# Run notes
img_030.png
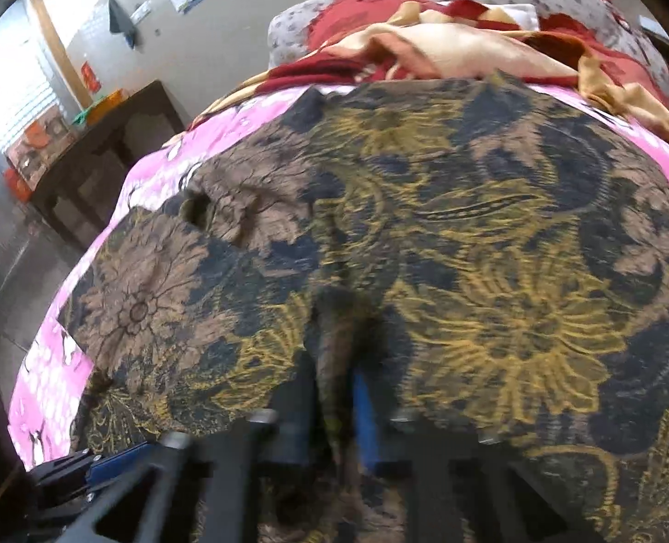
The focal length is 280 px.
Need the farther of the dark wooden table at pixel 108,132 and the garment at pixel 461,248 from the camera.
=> dark wooden table
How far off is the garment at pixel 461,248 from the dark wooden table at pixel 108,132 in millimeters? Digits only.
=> 1691
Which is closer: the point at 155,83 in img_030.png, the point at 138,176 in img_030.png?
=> point at 138,176 in img_030.png
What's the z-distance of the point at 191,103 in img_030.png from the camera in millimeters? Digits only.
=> 1260
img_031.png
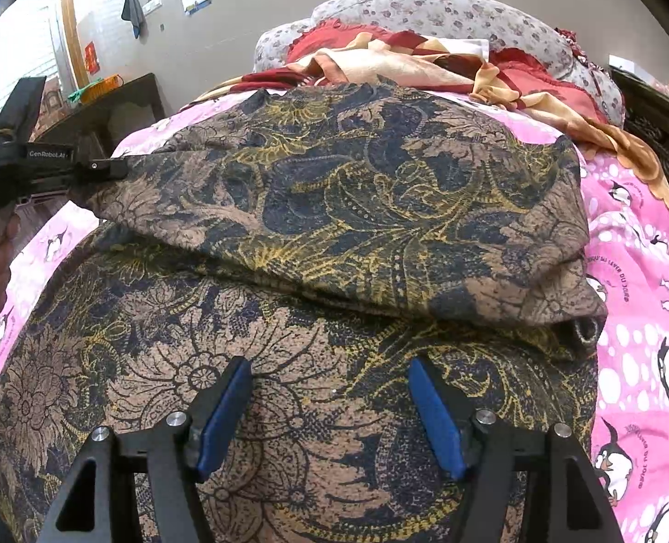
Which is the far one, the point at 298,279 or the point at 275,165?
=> point at 275,165
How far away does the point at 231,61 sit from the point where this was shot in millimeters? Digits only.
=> 1076
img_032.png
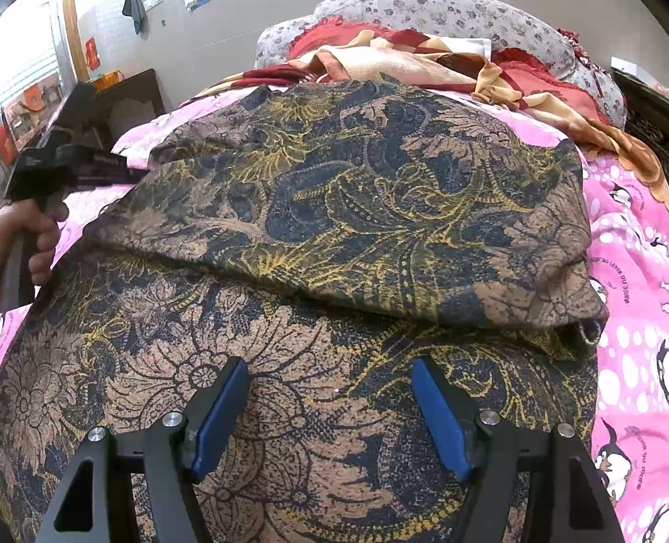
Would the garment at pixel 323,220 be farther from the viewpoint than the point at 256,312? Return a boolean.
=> True
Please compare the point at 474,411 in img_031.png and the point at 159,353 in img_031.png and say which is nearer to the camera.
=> point at 474,411 in img_031.png
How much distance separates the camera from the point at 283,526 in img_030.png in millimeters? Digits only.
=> 81
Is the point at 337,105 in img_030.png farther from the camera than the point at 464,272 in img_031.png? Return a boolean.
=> True
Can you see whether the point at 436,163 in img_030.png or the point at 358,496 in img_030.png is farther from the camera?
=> point at 436,163 in img_030.png
